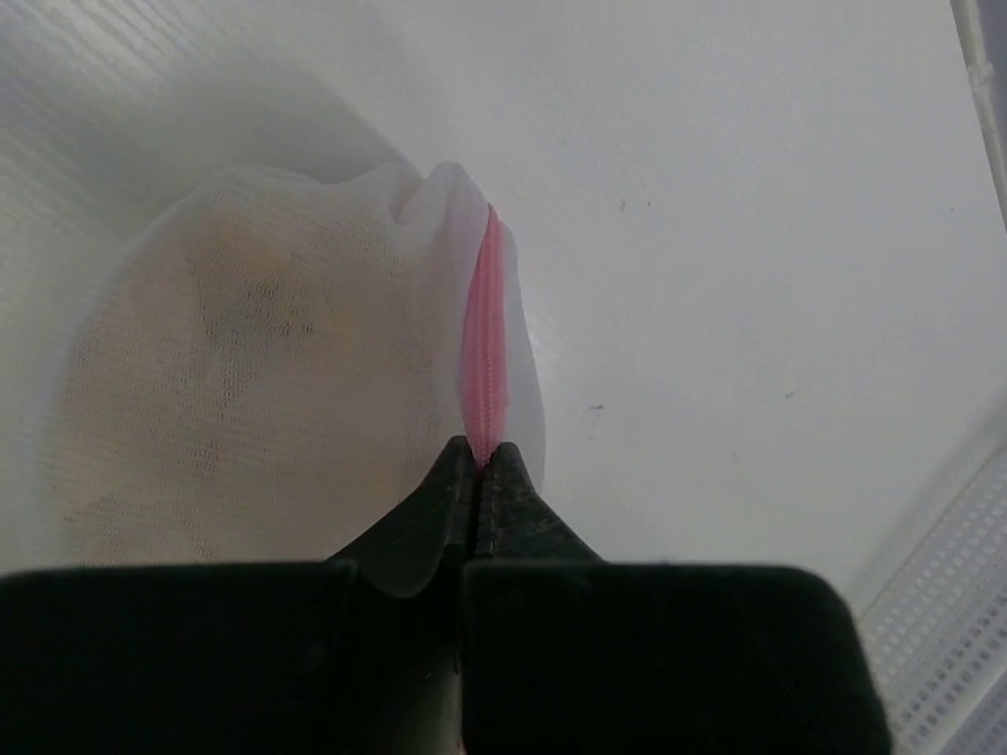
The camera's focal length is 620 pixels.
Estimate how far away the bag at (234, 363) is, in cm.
23.6
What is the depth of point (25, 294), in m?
0.194
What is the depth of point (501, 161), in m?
0.245
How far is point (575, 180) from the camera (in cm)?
26.3
